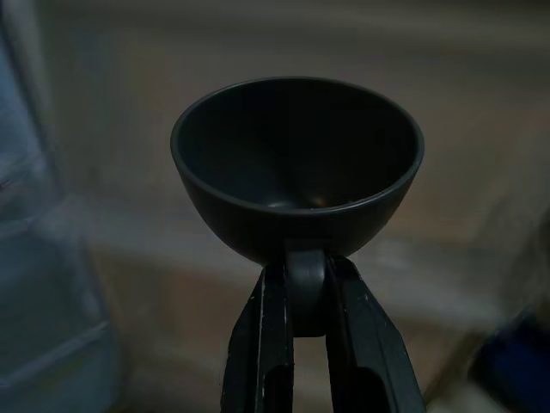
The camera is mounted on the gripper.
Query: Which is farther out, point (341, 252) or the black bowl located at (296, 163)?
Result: black bowl located at (296, 163)
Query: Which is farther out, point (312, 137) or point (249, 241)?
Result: point (312, 137)
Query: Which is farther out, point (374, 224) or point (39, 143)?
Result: point (39, 143)
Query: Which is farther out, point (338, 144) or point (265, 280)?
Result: point (338, 144)
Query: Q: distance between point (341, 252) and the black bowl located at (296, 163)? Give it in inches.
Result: 2.9
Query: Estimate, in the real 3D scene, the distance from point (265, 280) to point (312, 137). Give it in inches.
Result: 3.7
